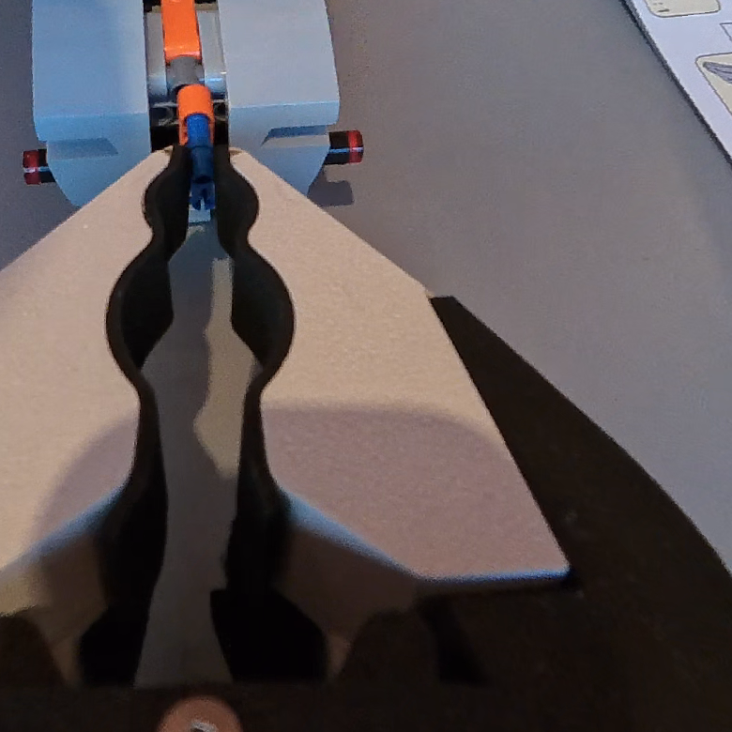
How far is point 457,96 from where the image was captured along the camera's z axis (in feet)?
0.737

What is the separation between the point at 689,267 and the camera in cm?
21.5

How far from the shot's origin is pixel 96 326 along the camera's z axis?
0.087 metres

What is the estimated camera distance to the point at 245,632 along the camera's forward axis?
0.157 metres

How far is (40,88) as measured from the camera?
0.136 metres

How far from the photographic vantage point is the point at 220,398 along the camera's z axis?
17.3 centimetres

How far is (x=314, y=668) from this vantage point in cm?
15.7

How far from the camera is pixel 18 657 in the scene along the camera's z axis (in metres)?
0.059

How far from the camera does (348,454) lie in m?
0.080
